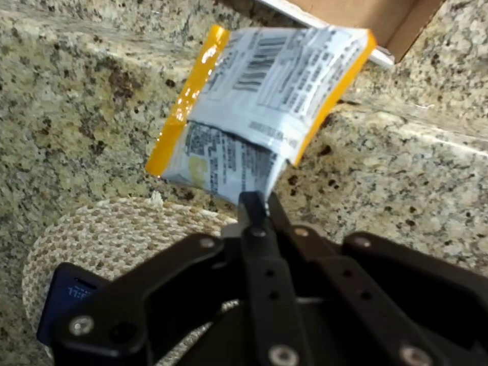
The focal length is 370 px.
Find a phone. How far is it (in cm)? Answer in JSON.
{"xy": [64, 292], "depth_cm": 41.7}
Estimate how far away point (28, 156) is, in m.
0.36
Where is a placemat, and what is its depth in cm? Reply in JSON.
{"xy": [95, 238], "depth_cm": 39.0}
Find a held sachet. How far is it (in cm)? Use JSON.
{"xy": [272, 92], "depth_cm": 15.3}
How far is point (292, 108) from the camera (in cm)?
14.5
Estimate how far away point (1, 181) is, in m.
0.38
